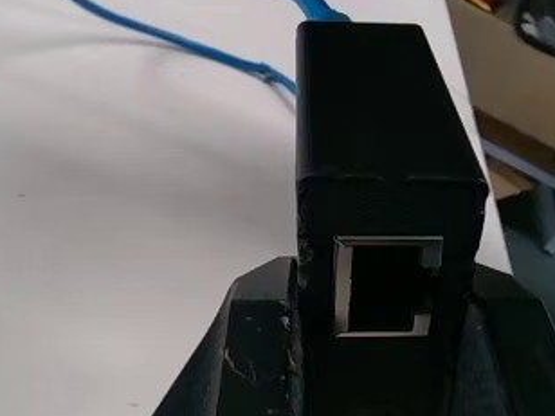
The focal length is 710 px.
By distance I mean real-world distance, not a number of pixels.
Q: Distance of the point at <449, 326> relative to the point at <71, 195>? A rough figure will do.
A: roughly 0.22 m
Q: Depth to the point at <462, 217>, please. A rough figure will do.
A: roughly 0.08 m
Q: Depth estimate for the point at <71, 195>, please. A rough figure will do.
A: roughly 0.27 m
